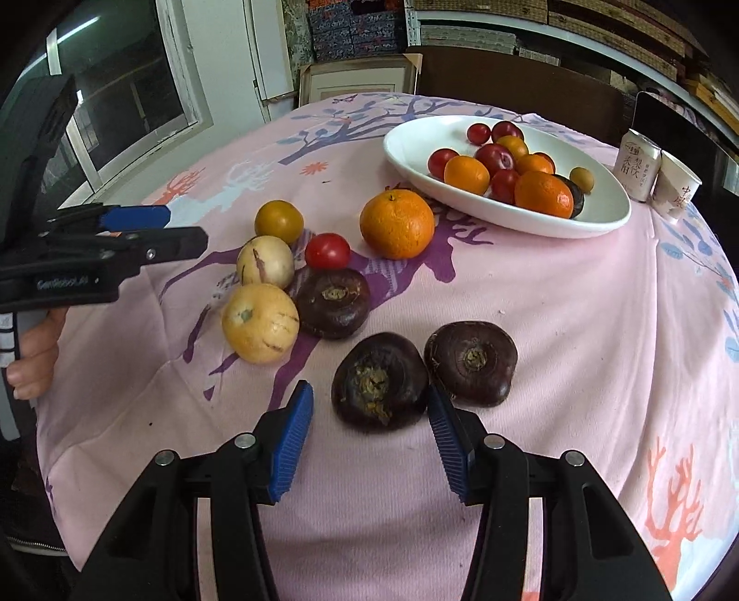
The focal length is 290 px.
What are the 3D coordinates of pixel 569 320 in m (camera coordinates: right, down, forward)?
(0.122, 0.003, 0.145)

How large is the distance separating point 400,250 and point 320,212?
98mm

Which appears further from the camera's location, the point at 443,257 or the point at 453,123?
the point at 453,123

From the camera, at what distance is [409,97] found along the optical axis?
1.524ft

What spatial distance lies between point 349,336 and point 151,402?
13.8cm

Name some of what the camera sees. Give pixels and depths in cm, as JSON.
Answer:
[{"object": "tomato", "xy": [327, 251], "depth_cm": 16.3}]

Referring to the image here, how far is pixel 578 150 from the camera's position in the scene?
0.24 meters

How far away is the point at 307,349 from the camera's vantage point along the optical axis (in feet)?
0.50

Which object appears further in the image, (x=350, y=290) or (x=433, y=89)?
(x=433, y=89)

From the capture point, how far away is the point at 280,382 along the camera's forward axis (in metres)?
0.14

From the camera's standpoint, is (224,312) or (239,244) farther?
(239,244)

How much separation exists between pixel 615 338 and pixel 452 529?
0.15 m

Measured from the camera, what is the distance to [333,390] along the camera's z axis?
0.12m

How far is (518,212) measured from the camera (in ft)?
0.50

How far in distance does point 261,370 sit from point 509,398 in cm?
13.0

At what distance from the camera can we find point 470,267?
0.578 feet

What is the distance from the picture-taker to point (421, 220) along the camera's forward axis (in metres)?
0.16

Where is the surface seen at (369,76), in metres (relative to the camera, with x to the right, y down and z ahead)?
(-0.011, -1.050, 0.931)
